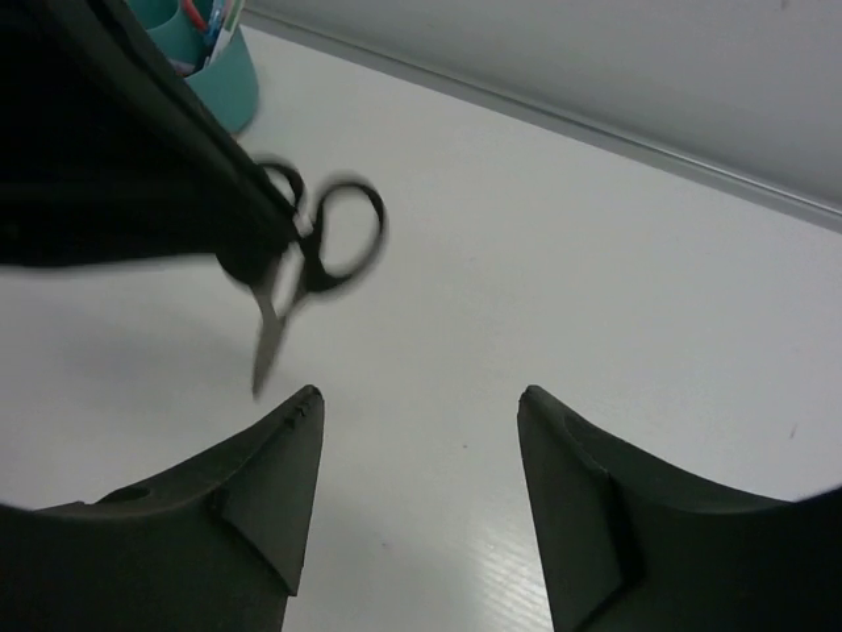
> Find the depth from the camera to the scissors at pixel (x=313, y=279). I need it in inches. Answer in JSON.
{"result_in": 7.2}
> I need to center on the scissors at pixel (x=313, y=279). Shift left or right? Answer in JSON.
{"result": "left"}
